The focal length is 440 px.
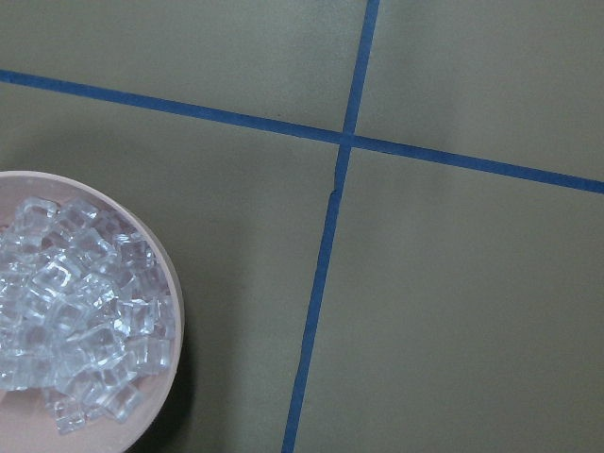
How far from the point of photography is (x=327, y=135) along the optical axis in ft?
1.214

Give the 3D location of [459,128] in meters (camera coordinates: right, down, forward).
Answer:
(0.132, -0.082, 0.370)

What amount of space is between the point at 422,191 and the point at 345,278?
0.325 ft

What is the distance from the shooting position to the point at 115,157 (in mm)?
369

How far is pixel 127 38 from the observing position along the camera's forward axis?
36.8cm

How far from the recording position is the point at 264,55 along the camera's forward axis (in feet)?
1.209

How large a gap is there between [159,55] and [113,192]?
0.122 m

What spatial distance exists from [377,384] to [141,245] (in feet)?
0.742

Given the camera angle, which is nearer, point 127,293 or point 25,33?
point 127,293

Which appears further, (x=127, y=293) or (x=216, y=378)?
(x=216, y=378)

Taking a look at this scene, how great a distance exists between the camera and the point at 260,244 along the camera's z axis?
37.1cm

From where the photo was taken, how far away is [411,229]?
372 millimetres

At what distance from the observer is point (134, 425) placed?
30.2cm

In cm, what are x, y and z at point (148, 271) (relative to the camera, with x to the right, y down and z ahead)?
(-11.2, 3.4, 31.7)

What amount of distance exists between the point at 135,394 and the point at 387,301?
8.30 inches

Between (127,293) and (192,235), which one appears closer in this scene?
(127,293)

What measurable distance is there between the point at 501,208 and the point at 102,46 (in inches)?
14.37

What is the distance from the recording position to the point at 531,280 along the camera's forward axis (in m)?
0.374

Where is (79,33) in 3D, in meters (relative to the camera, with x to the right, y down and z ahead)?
(-0.189, -0.162, 0.367)

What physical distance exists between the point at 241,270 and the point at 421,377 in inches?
7.07

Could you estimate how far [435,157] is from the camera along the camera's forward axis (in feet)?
1.217
